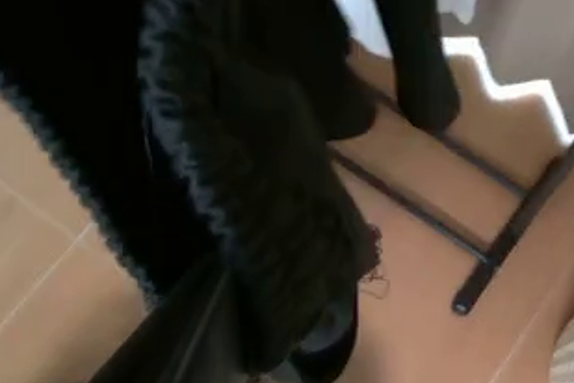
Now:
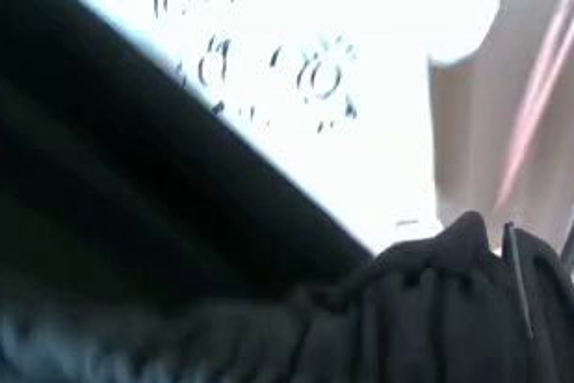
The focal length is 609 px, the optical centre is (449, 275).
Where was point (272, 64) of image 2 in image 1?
out of view
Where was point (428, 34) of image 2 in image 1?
out of view
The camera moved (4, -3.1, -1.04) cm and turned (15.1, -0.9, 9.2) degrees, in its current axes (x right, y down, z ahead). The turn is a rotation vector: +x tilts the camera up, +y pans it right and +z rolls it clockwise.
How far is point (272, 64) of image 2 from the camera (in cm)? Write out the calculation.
In image 1: out of view, so can't triangulate
Depth ≈ 65.8 cm
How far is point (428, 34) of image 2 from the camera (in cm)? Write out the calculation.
In image 1: out of view, so can't triangulate
Depth ≈ 73.3 cm
